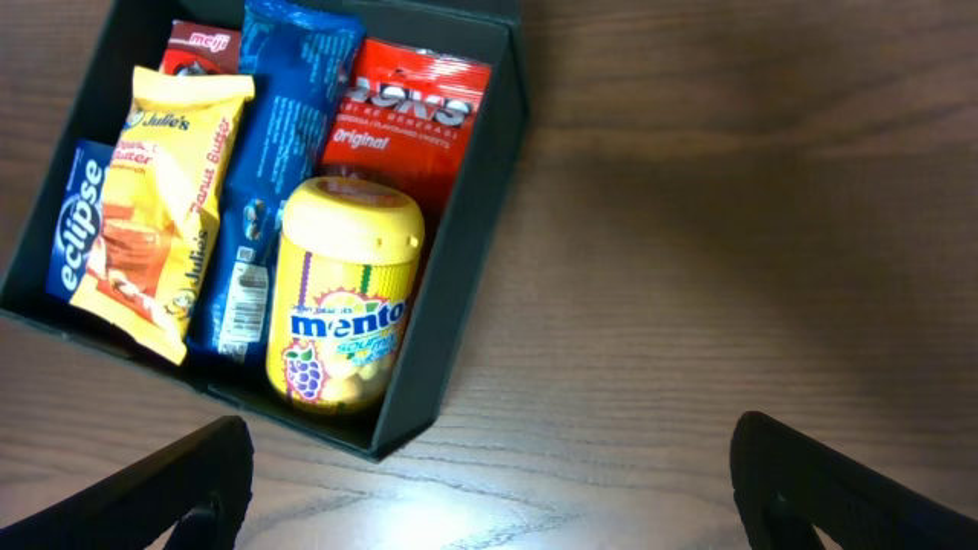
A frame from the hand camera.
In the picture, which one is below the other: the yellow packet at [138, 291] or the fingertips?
the fingertips

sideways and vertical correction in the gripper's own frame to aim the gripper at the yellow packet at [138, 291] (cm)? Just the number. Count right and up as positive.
[-14.5, -2.1]

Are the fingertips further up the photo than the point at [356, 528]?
yes

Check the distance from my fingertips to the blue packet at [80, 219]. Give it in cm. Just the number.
23.1

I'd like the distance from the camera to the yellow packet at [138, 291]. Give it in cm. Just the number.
20.5

